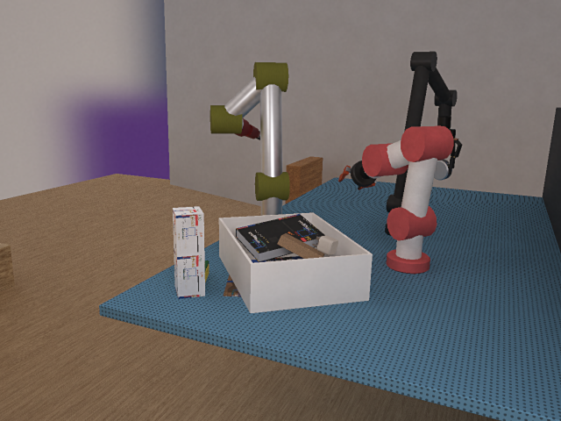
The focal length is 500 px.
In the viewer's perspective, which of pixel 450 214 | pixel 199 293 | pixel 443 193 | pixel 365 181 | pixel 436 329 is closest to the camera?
pixel 436 329

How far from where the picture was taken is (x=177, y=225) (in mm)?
1172

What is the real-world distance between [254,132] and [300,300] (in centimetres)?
87.5

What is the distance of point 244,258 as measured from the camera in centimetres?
118.7

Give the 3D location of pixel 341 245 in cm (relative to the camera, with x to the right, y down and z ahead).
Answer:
(16.5, 9.4, 136.9)

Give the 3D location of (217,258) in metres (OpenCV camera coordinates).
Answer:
(-0.189, 0.144, 1.504)

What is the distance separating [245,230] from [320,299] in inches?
12.39

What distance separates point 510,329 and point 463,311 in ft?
0.362

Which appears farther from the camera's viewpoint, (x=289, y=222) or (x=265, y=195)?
(x=265, y=195)

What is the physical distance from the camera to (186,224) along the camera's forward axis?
1.178 m

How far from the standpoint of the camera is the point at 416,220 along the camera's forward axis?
54.84 inches

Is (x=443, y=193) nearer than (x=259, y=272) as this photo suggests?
No

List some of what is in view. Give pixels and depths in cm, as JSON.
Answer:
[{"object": "can", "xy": [443, 170], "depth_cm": 209.9}, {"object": "plug", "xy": [326, 245], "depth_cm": 129.5}, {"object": "box", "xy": [299, 247], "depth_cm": 128.1}, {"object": "book", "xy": [271, 232], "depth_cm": 138.8}]

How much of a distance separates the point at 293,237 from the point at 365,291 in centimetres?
23.9

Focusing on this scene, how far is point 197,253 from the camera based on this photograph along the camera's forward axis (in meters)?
1.204

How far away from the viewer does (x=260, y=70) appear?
1632mm

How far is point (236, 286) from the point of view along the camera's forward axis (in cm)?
129.5

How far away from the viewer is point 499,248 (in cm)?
166.2
